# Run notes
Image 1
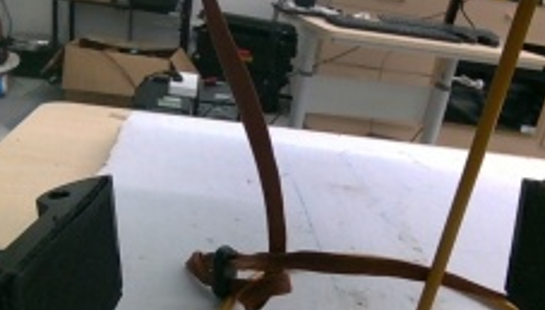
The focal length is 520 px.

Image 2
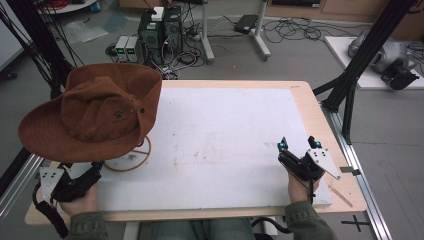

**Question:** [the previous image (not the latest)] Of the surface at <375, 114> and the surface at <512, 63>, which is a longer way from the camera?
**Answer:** the surface at <375, 114>

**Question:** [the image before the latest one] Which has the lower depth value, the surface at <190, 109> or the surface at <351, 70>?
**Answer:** the surface at <190, 109>

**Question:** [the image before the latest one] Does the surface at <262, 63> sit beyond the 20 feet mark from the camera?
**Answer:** nope

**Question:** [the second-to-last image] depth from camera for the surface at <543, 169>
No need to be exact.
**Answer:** 2 feet

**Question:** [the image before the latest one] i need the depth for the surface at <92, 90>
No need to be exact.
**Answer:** 8 feet

